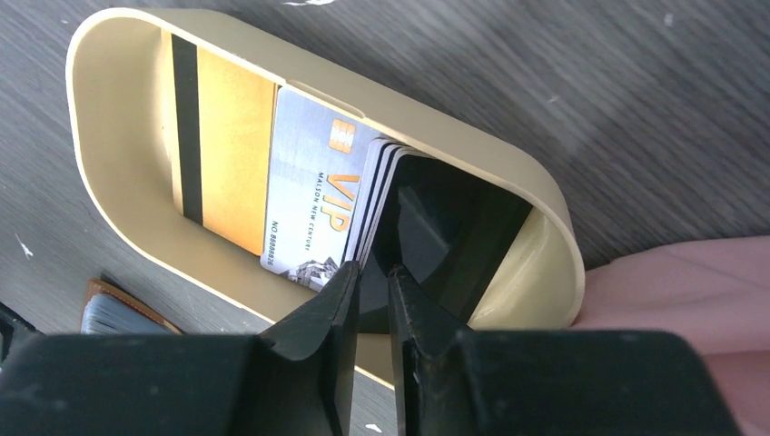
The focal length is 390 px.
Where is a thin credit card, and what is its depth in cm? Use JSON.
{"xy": [319, 149], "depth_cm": 14.0}
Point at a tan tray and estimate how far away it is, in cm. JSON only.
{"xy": [533, 295], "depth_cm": 14.9}
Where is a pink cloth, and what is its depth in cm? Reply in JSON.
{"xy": [688, 288], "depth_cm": 12.8}
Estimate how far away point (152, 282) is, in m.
0.254
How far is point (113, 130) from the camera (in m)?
0.160
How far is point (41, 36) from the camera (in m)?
0.187
